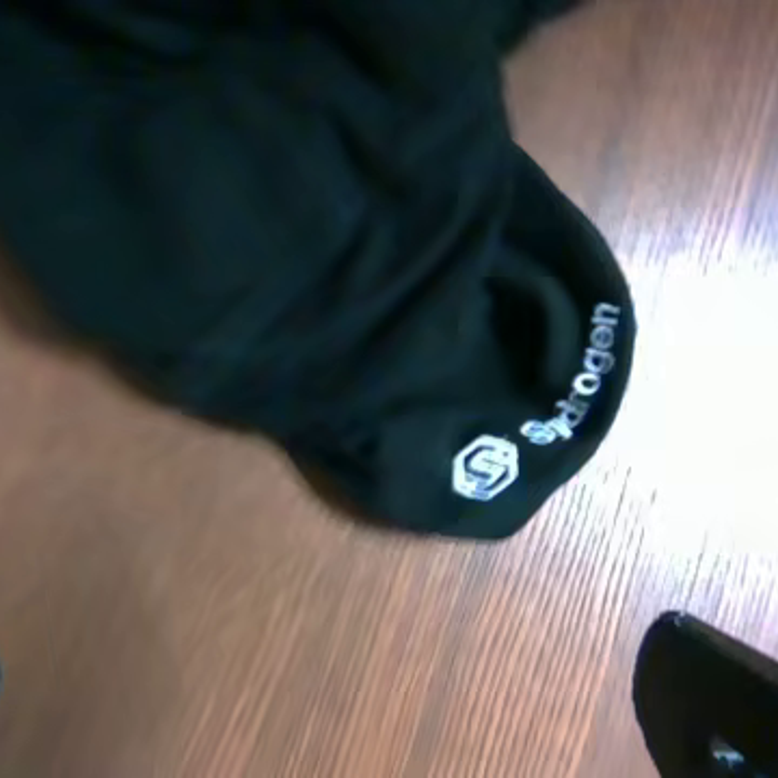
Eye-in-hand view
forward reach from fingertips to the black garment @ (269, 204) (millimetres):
141
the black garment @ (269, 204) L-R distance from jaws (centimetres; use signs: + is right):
-1.4
